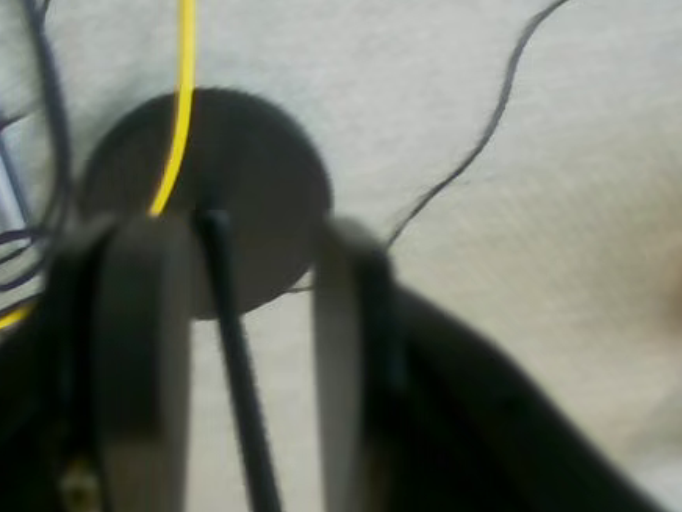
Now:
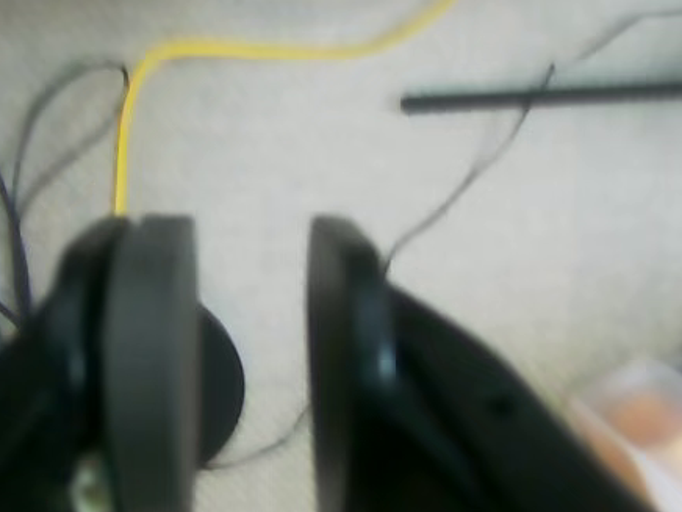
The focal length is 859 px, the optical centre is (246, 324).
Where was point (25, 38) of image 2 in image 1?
out of view
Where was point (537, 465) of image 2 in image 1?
on the gripper
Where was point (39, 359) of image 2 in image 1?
on the gripper
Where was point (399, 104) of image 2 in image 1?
out of view
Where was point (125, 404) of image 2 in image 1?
on the gripper
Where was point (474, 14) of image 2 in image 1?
out of view
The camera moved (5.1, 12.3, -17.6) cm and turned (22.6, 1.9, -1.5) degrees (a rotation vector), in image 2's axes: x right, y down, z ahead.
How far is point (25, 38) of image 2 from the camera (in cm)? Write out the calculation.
In image 1: out of view, so can't triangulate
Depth by eye ≈ 75.5 cm
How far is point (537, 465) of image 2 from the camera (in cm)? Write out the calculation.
In image 1: it moves with the camera, so can't triangulate
Depth by eye ≈ 7.5 cm
